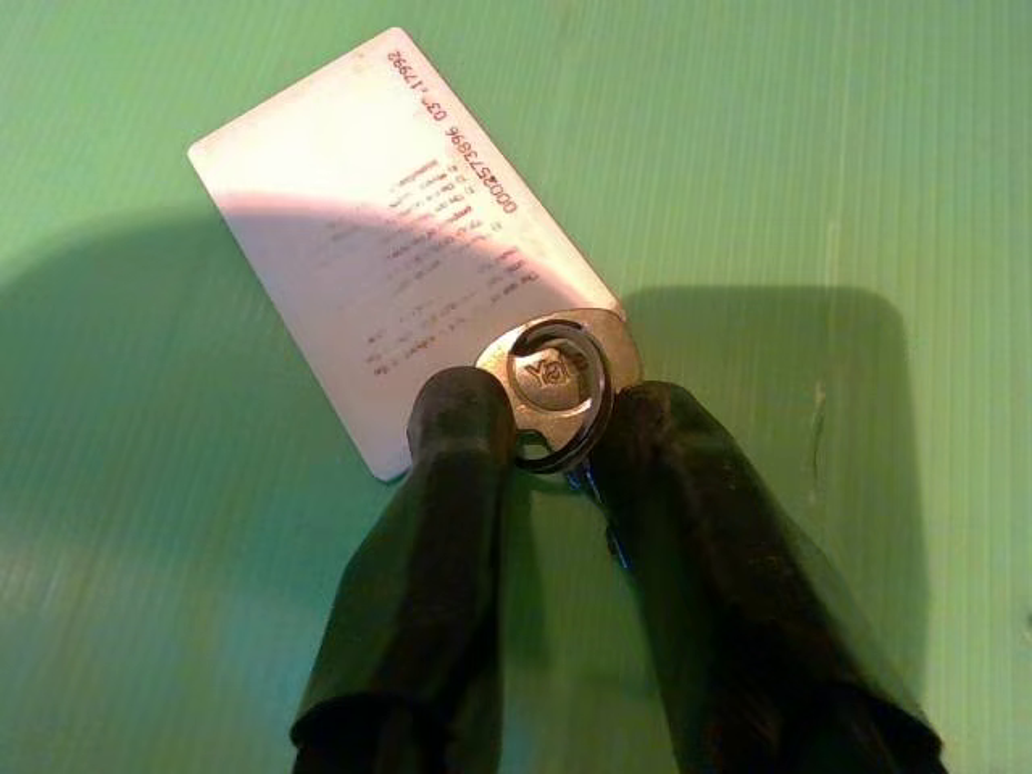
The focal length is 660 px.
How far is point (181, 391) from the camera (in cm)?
11.9
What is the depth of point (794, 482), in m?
0.099
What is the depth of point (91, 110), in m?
0.142
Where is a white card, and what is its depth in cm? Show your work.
Position in the image: (395, 241)
Edge pixels: (284, 318), (503, 158)
Apparent size = sqrt((503 - 284)^2 + (318 - 158)^2) = 271 px
True size ≈ 5.0 cm
Depth = focal length * true size / apparent size = 660 * 5.0 / 271 = 12.2 cm
